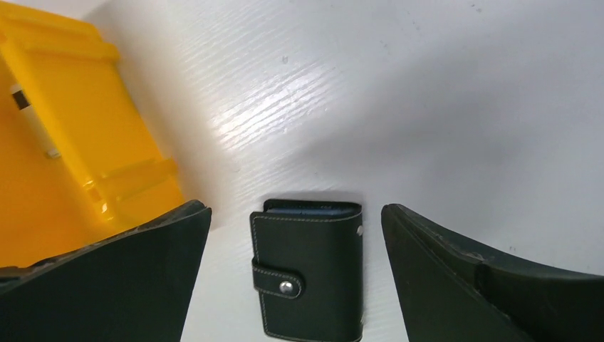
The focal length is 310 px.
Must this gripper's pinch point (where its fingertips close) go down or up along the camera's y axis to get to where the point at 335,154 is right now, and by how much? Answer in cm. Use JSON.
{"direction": "up", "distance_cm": 2.8}

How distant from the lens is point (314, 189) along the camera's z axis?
221mm

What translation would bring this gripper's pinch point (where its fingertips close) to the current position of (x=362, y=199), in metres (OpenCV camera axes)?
(0.046, 0.002, 0.067)

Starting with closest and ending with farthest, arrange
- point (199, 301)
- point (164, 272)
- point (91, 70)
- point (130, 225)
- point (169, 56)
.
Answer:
point (164, 272) < point (130, 225) < point (91, 70) < point (169, 56) < point (199, 301)

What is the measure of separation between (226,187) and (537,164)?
0.689 ft

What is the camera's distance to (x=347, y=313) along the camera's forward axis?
8.53 inches

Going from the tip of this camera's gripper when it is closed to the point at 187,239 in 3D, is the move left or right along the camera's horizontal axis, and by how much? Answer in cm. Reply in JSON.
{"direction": "left", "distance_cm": 4.1}

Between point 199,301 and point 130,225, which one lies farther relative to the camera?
point 199,301

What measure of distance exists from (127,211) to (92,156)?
0.04 m

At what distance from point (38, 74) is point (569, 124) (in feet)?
0.98

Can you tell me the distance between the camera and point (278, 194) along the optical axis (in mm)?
226

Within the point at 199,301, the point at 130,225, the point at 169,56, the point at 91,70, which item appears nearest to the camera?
the point at 130,225

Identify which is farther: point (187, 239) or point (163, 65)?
point (163, 65)

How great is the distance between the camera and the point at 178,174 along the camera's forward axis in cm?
23.5

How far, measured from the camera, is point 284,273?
215mm

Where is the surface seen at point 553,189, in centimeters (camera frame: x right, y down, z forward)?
(16.2, 1.3, 19.3)

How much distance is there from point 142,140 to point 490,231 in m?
0.25

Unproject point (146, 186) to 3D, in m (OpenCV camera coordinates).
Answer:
(-0.097, 0.010, 0.193)

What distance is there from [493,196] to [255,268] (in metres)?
0.17

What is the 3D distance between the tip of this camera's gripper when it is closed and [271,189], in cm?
7.9

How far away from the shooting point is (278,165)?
0.22 m

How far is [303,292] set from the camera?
0.709 feet

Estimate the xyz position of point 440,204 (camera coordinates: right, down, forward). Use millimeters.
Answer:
(96, 24, 208)

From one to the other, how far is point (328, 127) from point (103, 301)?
164 millimetres

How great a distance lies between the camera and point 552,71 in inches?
7.06

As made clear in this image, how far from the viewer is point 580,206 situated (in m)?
0.19

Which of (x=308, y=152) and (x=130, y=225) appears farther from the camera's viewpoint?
(x=308, y=152)
